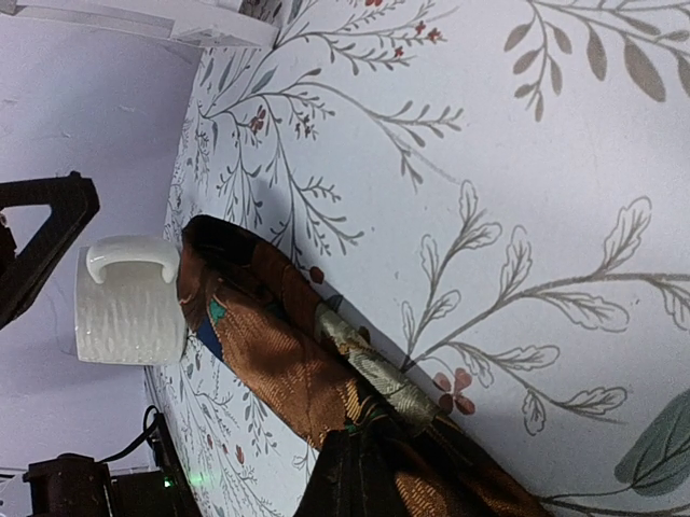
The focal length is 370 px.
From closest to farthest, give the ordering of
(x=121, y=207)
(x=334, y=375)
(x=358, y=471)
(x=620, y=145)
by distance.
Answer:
(x=620, y=145), (x=358, y=471), (x=334, y=375), (x=121, y=207)

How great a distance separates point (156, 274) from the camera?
0.240 meters

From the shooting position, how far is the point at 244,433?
6.75 inches

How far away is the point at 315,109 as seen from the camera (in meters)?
0.131

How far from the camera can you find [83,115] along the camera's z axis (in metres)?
0.293

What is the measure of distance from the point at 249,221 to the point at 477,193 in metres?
0.120

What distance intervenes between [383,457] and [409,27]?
4.58 inches

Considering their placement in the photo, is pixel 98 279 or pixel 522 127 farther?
pixel 98 279

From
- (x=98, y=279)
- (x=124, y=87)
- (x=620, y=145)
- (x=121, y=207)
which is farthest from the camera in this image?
(x=121, y=207)

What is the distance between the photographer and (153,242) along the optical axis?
22.0 centimetres

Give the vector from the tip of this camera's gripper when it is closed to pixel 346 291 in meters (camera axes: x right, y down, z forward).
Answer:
(-0.001, -0.042, 0.018)

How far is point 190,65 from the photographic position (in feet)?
1.123

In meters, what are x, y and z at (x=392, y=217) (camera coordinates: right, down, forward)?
(0.012, -0.010, 0.098)

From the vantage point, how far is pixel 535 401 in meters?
0.063

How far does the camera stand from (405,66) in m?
0.095

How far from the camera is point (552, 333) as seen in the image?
62mm

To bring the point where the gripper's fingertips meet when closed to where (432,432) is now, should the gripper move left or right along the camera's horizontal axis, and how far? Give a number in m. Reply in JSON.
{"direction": "right", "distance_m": 0.019}

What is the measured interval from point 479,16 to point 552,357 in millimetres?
81

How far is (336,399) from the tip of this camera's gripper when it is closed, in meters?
0.014

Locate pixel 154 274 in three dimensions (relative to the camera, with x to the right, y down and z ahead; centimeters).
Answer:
(-13.7, 1.3, 23.8)

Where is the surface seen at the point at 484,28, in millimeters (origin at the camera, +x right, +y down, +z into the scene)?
(34, -56, 74)

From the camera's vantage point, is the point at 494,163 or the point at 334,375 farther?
the point at 334,375

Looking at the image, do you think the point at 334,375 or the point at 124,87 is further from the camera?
the point at 124,87

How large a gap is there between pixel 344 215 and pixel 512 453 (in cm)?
8.2

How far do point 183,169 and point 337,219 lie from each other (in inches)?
9.24

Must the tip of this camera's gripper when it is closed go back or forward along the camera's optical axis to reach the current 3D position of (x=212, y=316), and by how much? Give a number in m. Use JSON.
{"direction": "forward", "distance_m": 0.023}

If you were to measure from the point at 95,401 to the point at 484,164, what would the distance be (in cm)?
58.6
